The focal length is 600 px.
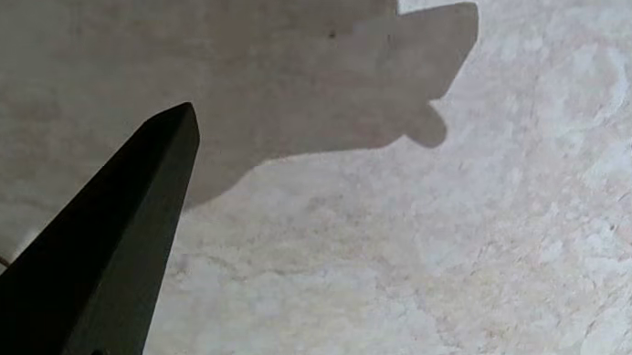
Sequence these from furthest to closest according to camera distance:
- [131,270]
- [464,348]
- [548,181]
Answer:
[464,348]
[548,181]
[131,270]

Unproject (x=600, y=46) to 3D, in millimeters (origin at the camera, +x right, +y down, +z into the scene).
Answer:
(100, -46, 199)

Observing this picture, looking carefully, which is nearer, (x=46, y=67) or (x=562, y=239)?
(x=46, y=67)

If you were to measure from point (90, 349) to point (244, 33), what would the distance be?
5.03 inches

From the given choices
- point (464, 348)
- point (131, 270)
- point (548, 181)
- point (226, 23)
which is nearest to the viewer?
point (131, 270)

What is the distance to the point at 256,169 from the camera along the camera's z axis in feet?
0.700

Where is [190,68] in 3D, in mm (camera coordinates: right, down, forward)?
(-40, -35, 195)

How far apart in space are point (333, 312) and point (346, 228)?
4.0 cm

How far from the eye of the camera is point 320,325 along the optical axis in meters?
0.248

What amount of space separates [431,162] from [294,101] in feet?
0.182

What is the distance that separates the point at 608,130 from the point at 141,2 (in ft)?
0.558

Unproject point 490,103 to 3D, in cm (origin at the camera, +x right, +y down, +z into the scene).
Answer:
(6.3, -2.6, 20.7)

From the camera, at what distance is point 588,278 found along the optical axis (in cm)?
24.7

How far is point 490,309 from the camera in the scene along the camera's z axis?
25.0cm

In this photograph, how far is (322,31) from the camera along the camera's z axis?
191mm

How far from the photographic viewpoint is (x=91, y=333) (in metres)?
0.083

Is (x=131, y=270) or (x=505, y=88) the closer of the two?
(x=131, y=270)

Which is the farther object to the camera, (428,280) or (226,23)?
(428,280)

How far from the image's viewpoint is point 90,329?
0.272 feet

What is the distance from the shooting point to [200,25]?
0.619ft

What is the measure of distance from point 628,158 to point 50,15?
0.209 metres

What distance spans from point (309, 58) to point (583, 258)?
0.143 meters

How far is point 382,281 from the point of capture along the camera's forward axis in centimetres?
24.0
